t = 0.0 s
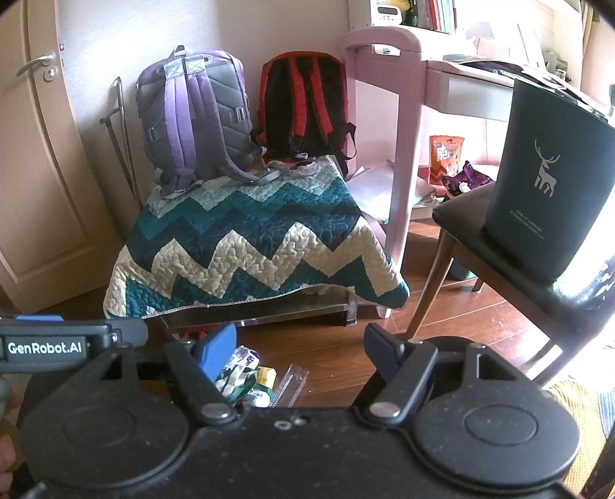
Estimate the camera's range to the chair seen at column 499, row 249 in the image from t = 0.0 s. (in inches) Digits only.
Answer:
17.4
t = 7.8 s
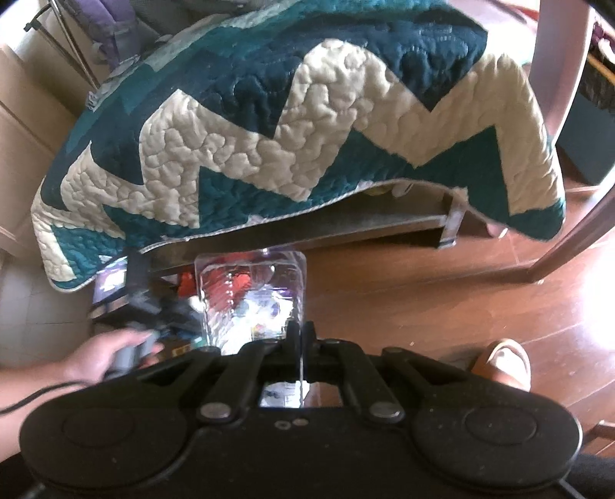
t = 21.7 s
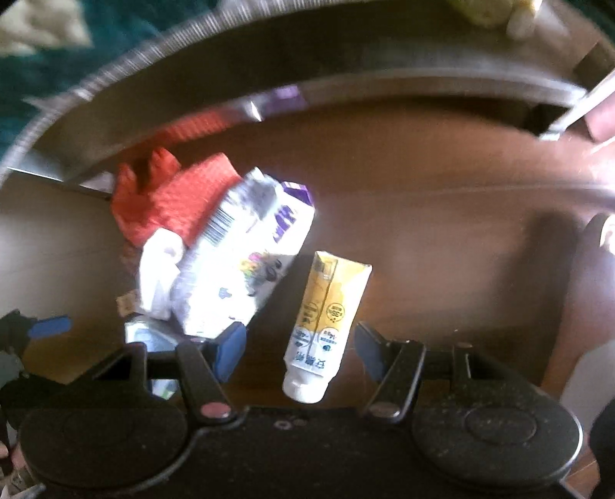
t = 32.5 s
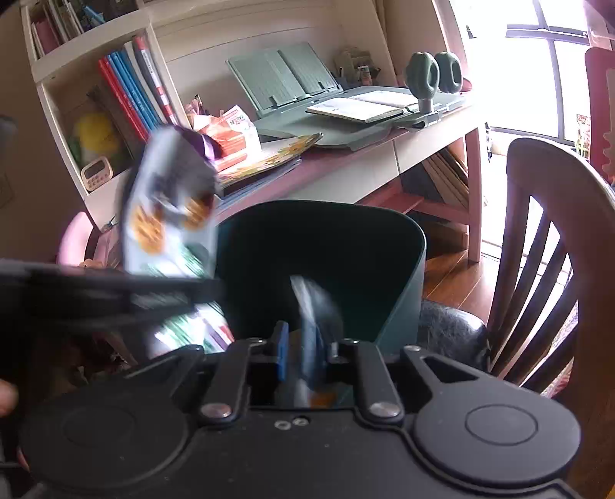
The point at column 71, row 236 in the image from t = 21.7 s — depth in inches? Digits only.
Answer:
14.1
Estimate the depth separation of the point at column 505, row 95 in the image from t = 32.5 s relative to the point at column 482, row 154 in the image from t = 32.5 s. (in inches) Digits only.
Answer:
31.1
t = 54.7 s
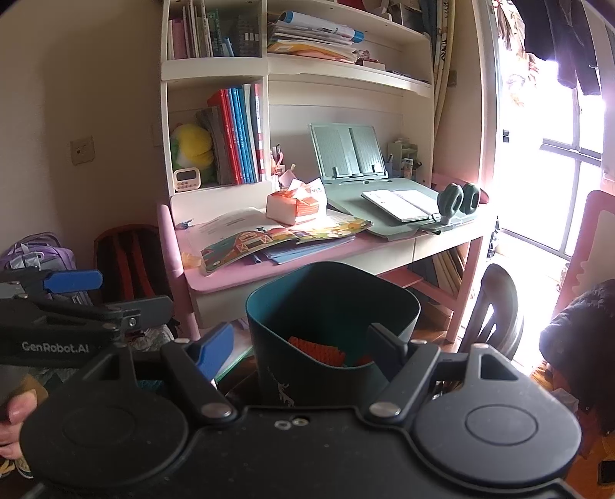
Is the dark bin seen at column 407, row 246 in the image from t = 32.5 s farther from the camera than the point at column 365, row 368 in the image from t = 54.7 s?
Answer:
no
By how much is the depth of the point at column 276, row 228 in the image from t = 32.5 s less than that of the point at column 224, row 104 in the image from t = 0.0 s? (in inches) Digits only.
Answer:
13.5
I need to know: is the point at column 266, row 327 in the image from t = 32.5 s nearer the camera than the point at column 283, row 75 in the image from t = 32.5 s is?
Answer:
yes
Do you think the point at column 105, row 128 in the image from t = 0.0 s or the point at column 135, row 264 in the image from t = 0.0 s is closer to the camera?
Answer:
point at column 135, row 264 in the image from t = 0.0 s
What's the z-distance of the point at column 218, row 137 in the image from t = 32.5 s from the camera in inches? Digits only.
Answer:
16.7
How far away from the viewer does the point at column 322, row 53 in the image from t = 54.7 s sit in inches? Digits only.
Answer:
28.9
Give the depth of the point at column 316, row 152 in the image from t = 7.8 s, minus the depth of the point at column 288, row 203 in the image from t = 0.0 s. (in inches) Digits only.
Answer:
-18.0
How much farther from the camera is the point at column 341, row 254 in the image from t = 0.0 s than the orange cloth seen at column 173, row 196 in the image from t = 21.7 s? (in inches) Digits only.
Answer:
16.8
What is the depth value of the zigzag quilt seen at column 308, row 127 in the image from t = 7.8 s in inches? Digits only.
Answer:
8.8
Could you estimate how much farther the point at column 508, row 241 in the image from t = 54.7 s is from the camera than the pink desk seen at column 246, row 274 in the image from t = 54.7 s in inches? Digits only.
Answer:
71.2
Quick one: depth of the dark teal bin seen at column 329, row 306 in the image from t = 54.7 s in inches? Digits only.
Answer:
22.3
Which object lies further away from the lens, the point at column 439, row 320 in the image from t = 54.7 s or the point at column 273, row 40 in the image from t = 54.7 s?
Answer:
point at column 439, row 320 in the image from t = 54.7 s
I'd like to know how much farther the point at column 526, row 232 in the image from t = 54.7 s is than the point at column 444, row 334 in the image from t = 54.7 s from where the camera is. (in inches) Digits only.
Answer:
30.9
